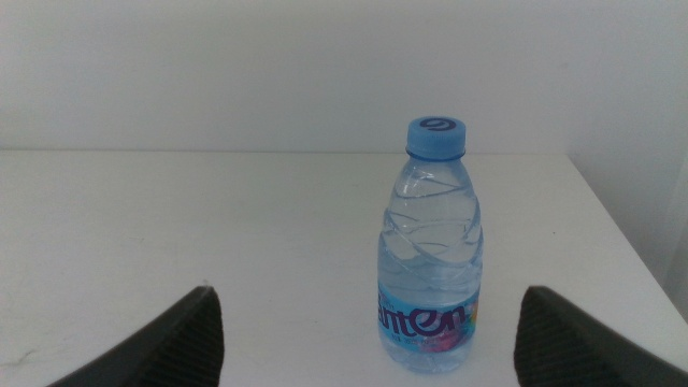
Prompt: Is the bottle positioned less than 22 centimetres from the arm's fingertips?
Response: yes

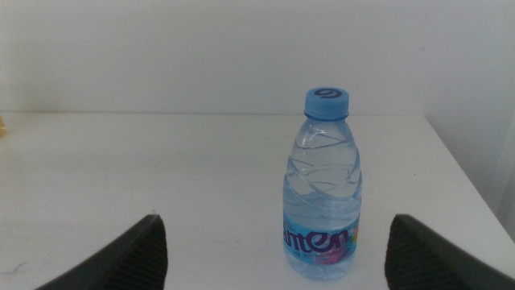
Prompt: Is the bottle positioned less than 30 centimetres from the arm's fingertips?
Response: yes

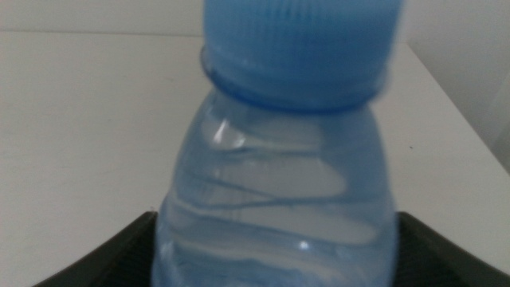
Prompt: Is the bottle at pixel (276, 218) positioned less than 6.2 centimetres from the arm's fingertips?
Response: no

